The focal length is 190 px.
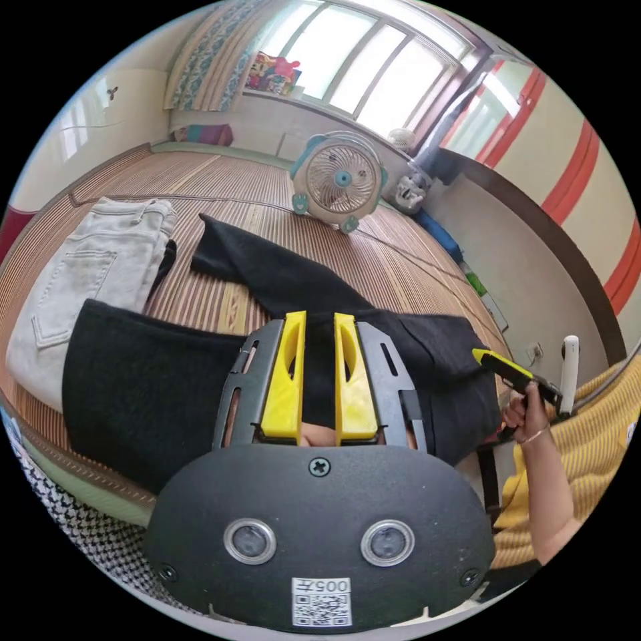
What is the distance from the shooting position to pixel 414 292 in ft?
2.09

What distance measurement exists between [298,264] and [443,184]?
2.04 metres

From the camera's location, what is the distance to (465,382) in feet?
1.52

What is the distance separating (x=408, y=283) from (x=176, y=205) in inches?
33.48

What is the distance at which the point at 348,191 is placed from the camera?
0.57m

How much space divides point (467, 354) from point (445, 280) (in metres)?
0.55

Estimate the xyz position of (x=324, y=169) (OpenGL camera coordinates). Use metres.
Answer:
(0.001, 0.525, -0.514)

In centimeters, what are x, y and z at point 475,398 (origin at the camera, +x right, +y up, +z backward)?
(47.6, -23.8, -45.2)

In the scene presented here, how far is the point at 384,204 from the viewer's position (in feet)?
4.54

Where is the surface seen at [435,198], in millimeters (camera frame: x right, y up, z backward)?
(1150, 1291, -1486)

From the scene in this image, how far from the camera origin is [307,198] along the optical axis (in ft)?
1.87

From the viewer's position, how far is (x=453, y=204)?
1.35 meters

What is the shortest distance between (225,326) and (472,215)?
79.91 inches

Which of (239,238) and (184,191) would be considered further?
(184,191)

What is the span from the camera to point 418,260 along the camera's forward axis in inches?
34.17

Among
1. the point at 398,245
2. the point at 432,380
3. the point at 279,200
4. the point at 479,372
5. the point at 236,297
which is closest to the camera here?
the point at 236,297

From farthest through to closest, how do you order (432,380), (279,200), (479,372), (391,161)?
(391,161) > (279,200) > (479,372) > (432,380)

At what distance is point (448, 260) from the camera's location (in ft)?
3.98

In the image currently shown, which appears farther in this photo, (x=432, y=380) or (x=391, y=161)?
(x=391, y=161)

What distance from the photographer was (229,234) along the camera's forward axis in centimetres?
36.8

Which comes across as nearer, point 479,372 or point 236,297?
point 236,297

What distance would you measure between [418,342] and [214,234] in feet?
1.75

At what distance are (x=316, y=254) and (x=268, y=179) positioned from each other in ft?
2.07
